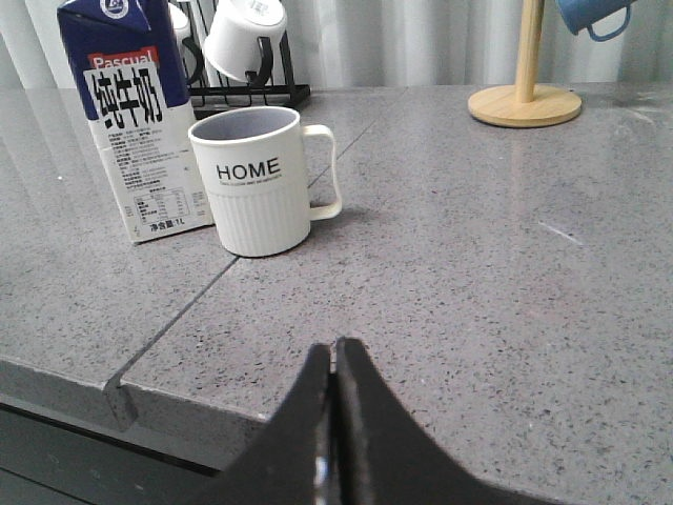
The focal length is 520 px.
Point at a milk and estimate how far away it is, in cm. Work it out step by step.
Position in the image: (131, 120)
Edge pixels: (89, 125), (191, 100)
Apparent size = √((191 - 89)² + (125 - 100)²) = 105 px
Actual size ≈ 7.6 cm
Distance from the camera = focal length · actual size / apparent size = 520 · 7.6 / 105 = 37.6 cm
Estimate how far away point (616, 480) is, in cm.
21.4
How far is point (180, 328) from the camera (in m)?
0.334
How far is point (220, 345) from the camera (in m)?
0.315
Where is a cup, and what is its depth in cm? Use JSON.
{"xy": [264, 182], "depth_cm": 36.5}
